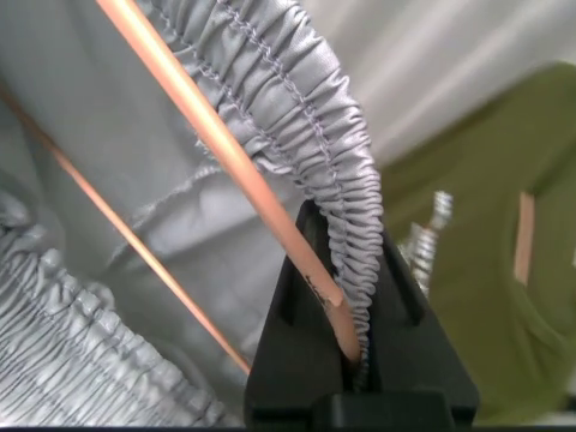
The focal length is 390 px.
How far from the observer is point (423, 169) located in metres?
0.571

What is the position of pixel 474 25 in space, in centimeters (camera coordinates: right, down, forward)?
(47.3, -48.3, 95.1)

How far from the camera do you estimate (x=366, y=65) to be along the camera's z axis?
1.290 m

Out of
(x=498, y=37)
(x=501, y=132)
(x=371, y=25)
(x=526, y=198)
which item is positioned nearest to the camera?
(x=526, y=198)

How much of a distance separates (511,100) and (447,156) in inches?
4.17

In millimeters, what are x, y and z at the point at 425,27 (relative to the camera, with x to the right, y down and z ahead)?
(387, -534, 1067)

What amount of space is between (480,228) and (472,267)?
0.156 feet

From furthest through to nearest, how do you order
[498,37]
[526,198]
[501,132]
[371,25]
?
[371,25]
[498,37]
[501,132]
[526,198]

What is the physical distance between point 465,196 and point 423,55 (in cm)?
79.0

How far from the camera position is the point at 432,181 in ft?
1.745

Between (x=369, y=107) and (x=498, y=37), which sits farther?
(x=369, y=107)

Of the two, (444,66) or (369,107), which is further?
(369,107)

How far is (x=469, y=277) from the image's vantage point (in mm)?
386

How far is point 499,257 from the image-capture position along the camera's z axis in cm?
36.7

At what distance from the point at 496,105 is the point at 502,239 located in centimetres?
22.2

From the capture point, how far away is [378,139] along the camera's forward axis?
50.86 inches

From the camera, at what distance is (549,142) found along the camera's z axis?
0.394 metres

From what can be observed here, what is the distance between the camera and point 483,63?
0.947m

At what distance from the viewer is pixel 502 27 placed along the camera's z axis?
897 mm

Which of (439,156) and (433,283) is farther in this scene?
(439,156)

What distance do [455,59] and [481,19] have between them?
0.367 feet

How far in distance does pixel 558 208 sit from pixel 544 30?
0.708 metres

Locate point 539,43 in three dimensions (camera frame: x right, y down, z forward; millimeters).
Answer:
(570, -391, 843)
